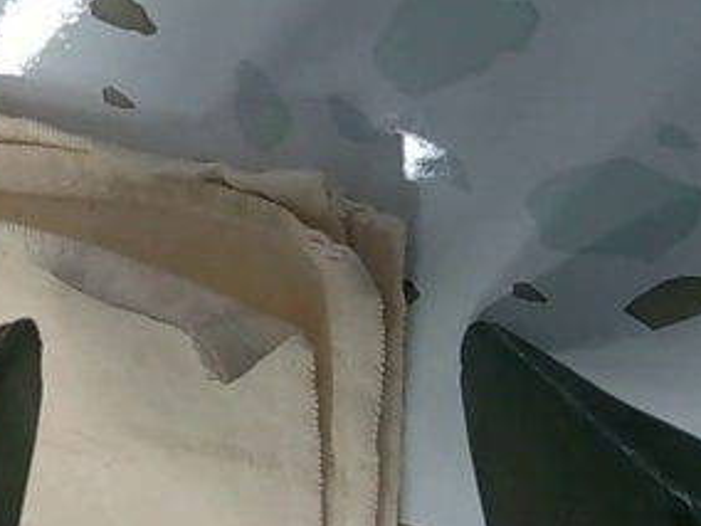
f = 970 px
The picture puts point (687, 458) at a depth of 0.095 m.
In this image, the depth of point (144, 154) is roughly 0.144 m.
By my estimate, point (230, 253) is 0.148 m from the camera.
Point (598, 102) lies at roughly 0.126 m from the camera.
